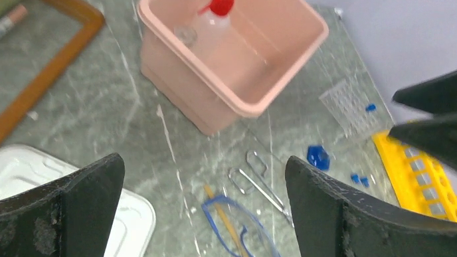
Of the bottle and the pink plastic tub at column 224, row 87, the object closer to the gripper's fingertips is the pink plastic tub.
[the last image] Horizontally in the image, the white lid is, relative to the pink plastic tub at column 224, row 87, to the left.
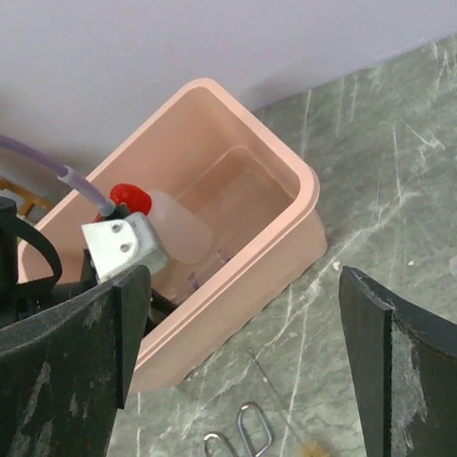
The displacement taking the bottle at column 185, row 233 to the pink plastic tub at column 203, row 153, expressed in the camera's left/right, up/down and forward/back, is 1.7 centimetres right, 9.5 centimetres up and 1.5 centimetres forward.
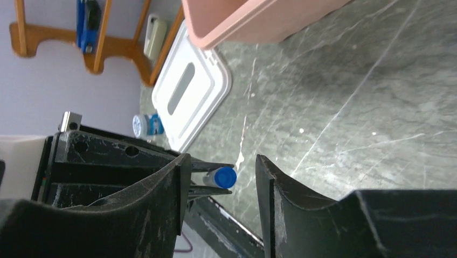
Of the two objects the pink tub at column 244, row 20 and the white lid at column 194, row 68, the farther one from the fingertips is the white lid.
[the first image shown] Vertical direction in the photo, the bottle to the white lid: down.
